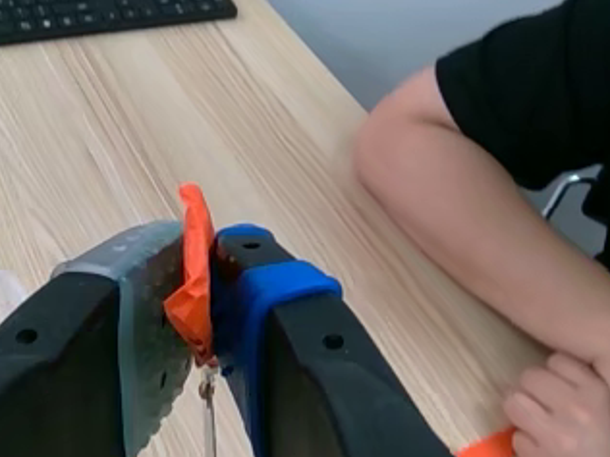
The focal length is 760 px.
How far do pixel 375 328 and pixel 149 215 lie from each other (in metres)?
0.19

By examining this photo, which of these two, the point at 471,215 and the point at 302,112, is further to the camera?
the point at 302,112

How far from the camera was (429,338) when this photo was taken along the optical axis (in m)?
0.54

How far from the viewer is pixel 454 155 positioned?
55.6cm

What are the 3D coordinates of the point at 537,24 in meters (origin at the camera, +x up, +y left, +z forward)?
(0.145, -0.165, 0.542)

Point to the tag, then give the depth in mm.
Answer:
[192, 241], 121 mm

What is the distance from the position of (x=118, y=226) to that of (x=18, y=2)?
28.4 cm

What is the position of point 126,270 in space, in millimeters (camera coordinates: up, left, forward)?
(-6, 25, 104)

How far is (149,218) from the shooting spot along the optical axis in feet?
1.85

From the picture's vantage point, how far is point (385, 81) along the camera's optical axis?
0.94m

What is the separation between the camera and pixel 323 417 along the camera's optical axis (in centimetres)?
7.8

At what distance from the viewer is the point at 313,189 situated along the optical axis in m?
0.62

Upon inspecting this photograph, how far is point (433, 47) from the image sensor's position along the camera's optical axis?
900mm

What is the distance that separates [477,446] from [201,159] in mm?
308

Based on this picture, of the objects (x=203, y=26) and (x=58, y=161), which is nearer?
(x=58, y=161)

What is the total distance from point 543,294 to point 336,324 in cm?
44.2

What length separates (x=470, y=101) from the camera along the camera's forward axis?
21.83 inches

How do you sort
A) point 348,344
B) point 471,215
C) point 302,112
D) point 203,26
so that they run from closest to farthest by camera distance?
1. point 348,344
2. point 471,215
3. point 302,112
4. point 203,26
